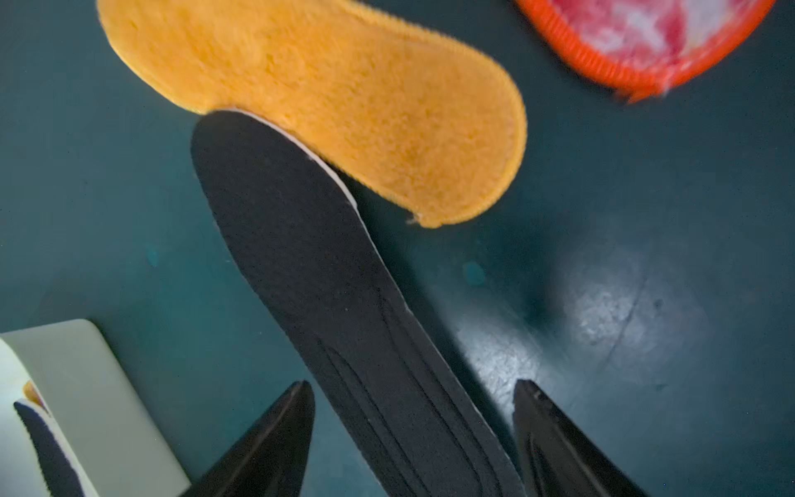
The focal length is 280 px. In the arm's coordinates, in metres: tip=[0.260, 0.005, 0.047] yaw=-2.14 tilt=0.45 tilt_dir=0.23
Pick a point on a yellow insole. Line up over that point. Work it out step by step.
Yellow insole: at (398, 102)
Where the gripper would land: (428, 352)
Offset right in the image ≈ -0.015 m
Offset up in the image ≈ 0.101 m
Image right, in the arm's axes = (cos(yaw), sin(yaw)) = (cos(-2.14), sin(-2.14)) = (-0.539, -0.842)
Image up, in the arm's axes = (-sin(yaw), cos(yaw)) = (0.842, -0.539)
Move = offset right * image right + offset up * image up = -0.015 * (-0.539, -0.842) + 0.101 * (0.842, -0.539) = (0.093, -0.042) m
New position = tip + move = (0.260, 0.005) + (0.093, -0.042) = (0.353, -0.037) m
Length of the move = sqrt(0.093^2 + (-0.042)^2) = 0.102 m
Lined up to begin with (within 0.02 m)? 0.102 >= 0.02, so no
